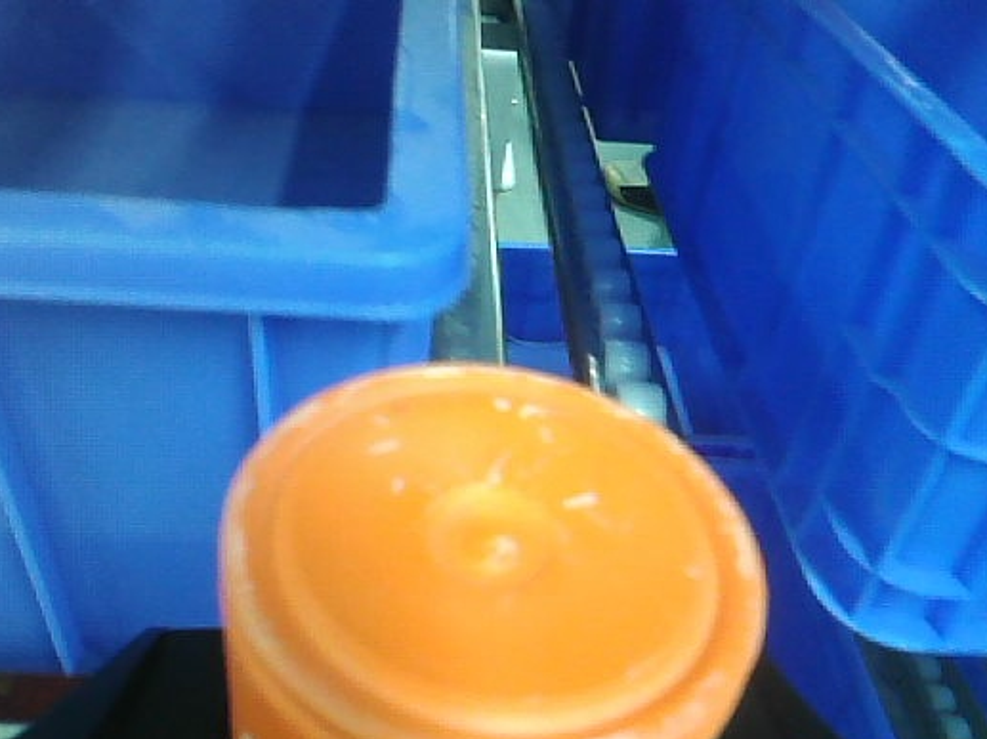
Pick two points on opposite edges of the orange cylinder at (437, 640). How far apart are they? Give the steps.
Actual size ~ 4.3 cm
Opposite edges: (226, 640), (764, 640)
Apparent size = 764 - 226 = 538 px
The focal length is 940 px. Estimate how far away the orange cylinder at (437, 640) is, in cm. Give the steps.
Depth = focal length * actual size / apparent size = 940 * 4.3 / 538 = 7.5 cm
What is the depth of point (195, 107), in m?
0.603
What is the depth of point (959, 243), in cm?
26.0
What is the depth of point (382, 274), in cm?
18.2
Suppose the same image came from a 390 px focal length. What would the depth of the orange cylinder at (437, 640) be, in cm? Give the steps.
Depth = focal length * actual size / apparent size = 390 * 4.3 / 538 = 3.1 cm
